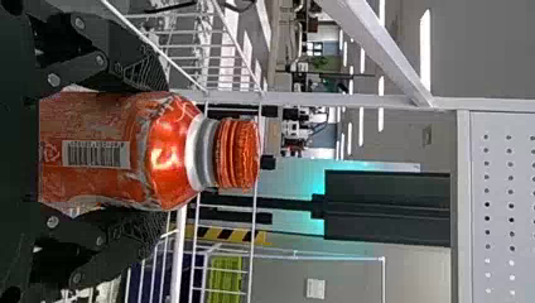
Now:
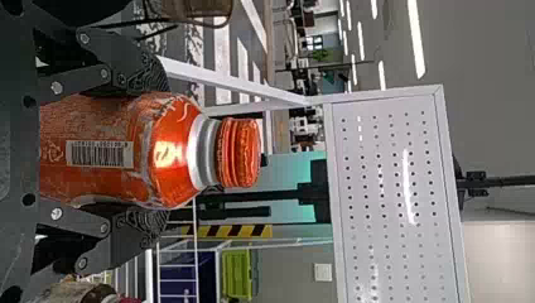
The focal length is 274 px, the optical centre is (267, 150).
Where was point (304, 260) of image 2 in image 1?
[297, 274]
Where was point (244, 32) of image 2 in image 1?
[251, 27]
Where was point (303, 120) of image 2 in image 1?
[295, 124]
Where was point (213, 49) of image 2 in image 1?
[220, 39]
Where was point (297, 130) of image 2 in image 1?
[288, 133]
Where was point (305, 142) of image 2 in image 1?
[295, 146]
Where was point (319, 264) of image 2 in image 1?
[314, 280]
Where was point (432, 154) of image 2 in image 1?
out of view
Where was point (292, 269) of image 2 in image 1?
[283, 282]
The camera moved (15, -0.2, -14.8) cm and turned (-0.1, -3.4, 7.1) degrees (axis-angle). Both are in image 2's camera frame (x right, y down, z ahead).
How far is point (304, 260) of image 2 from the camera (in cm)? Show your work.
Same point in image 1: (297, 274)
Lens distortion: small
Corrected for the turn = (297, 274) rotated by (0.1, 3.4, -7.1) degrees = (329, 269)
Disparity in x = 329 - 304 = 25 px
Pixels from centre = 329 - 267 = 62 px
Depth = (focal length * move right - pixels from centre * move ahead) / disparity = (274 * 15 - 62 * (-14.8)) / 25 = (4110 - (-917.6)) / 25 = 5027.6 / 25 = 201.1 cm
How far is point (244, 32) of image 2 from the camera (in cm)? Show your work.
Same point in image 1: (251, 27)
Lens distortion: small
Corrected for the turn = (251, 27) rotated by (0.1, 3.4, -7.1) degrees = (252, 29)
Disparity in x = 252 - 244 = 8 px, too small to triangulate
Depth ~ 480.4 cm
